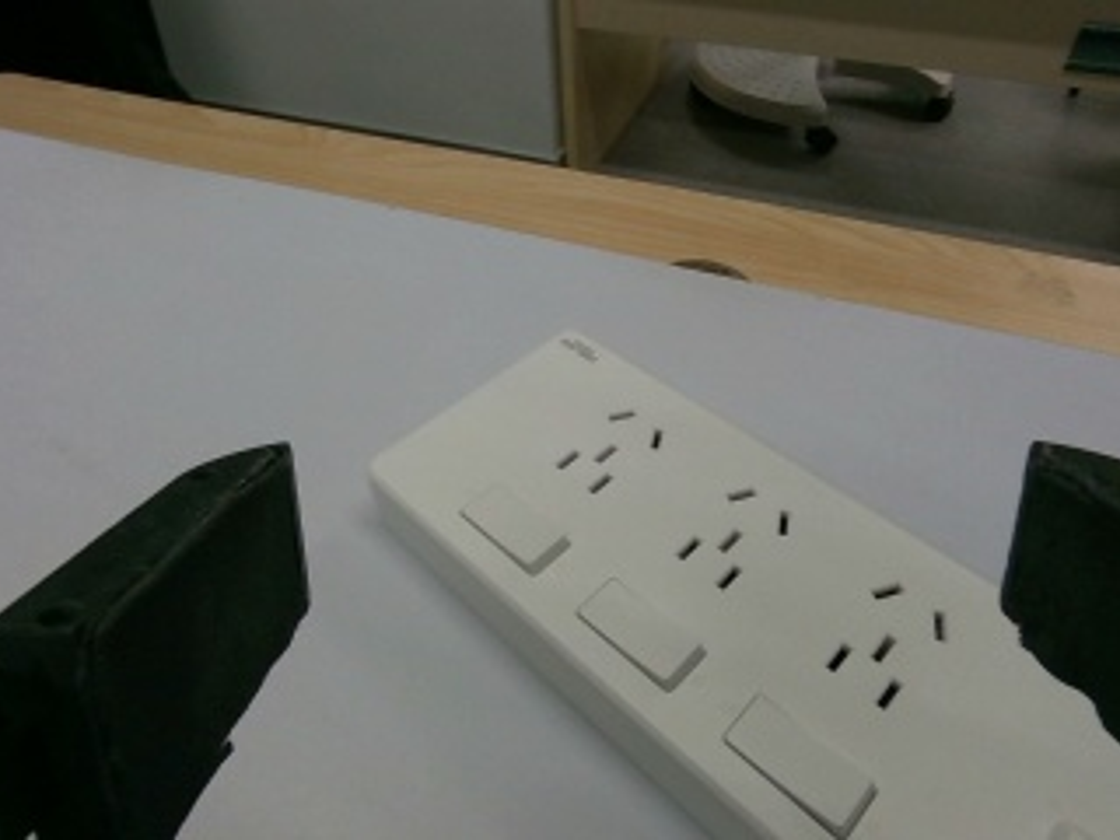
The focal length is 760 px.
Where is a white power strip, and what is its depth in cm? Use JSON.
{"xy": [785, 656], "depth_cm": 17.3}
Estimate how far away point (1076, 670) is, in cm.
8.2
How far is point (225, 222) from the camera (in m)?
0.36
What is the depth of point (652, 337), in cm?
29.1
